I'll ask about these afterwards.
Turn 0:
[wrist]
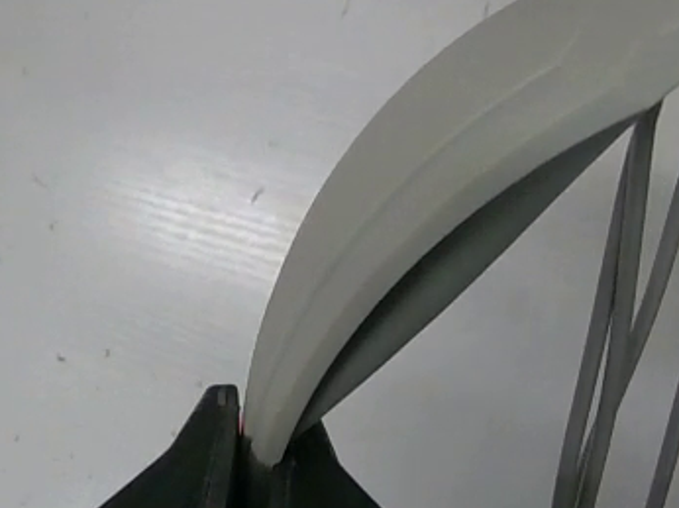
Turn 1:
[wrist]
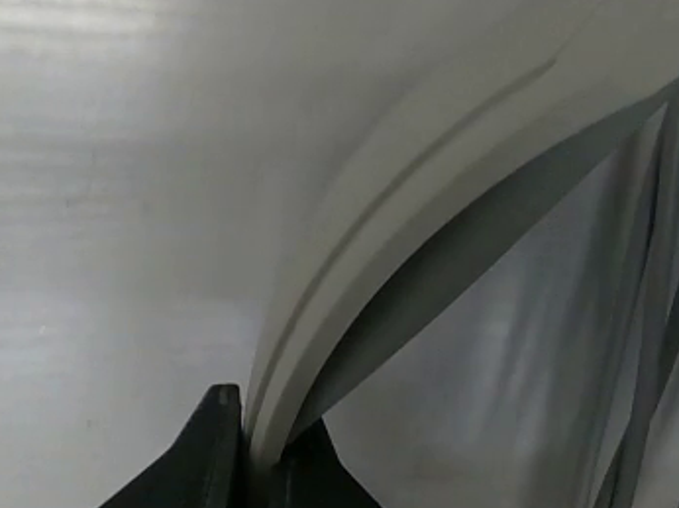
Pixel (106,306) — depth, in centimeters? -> 17.0
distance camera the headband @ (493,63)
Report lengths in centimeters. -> 10.8
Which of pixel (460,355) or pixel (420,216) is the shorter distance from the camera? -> pixel (420,216)
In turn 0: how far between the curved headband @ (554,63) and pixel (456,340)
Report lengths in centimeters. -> 27.5
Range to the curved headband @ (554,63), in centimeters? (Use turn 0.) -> 9.8
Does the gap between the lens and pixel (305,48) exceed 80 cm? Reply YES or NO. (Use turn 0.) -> NO
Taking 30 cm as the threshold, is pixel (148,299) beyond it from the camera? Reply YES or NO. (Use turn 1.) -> NO
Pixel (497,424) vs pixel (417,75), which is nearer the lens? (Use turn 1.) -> pixel (417,75)
